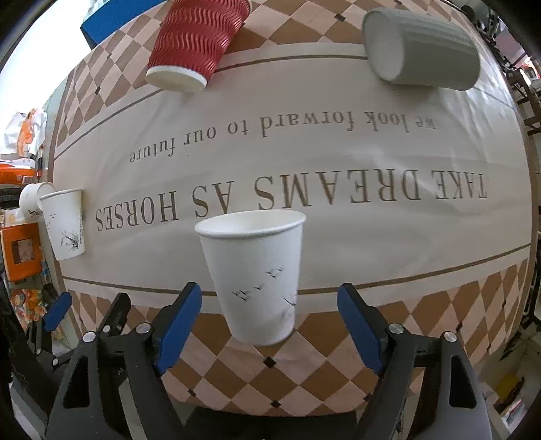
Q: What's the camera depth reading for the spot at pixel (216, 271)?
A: About 12.0 centimetres
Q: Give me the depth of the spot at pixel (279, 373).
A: About 19.5 centimetres
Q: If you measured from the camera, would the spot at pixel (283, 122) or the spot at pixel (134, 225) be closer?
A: The spot at pixel (283, 122)
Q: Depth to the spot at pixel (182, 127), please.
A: About 18.0 centimetres
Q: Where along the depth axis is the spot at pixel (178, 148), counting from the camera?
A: About 18.3 centimetres
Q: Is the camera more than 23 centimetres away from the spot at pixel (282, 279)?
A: Nope
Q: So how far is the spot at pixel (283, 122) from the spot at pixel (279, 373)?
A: About 25.8 centimetres
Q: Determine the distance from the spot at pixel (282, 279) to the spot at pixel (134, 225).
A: About 18.0 centimetres
